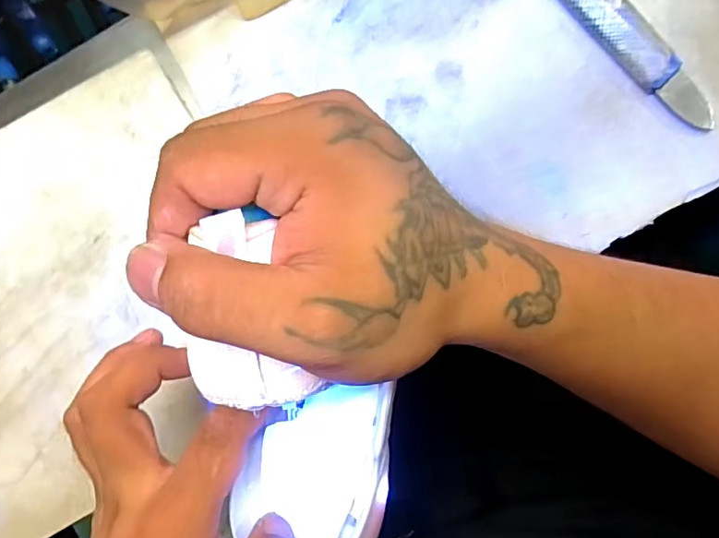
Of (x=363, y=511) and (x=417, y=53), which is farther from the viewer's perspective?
(x=417, y=53)

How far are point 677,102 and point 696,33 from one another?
47 millimetres

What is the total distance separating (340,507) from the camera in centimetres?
23.9

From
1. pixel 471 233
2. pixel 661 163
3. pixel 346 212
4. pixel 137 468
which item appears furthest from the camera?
pixel 661 163

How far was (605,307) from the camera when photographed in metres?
0.190

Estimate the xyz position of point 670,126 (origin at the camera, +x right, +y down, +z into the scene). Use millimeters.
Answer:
(201, -91, 345)

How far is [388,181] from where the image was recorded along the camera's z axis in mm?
159

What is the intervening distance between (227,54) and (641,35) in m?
0.268

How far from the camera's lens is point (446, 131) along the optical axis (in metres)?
0.359

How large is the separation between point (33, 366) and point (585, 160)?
1.337 ft

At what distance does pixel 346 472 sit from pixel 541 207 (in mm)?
220

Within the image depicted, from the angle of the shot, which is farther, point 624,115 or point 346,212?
point 624,115

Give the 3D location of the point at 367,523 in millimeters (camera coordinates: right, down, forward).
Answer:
(4, 114, 236)

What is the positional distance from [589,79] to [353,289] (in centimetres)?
28.3

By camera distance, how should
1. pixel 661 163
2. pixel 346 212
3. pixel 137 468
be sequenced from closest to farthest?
pixel 346 212 → pixel 137 468 → pixel 661 163

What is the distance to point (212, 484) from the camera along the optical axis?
0.219 m

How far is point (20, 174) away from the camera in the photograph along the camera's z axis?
392 millimetres

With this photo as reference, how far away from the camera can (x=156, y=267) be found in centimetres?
15.5

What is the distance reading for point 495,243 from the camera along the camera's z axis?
0.187m

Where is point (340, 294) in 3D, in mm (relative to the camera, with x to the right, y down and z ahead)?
(-5, 7, 150)

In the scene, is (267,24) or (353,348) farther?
(267,24)

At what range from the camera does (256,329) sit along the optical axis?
5.76 inches

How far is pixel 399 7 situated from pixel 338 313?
0.938 feet
